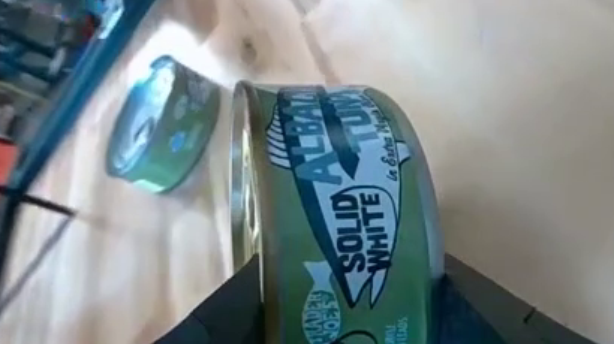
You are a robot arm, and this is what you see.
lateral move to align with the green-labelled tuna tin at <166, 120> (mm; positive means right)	-89
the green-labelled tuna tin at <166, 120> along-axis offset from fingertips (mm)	179
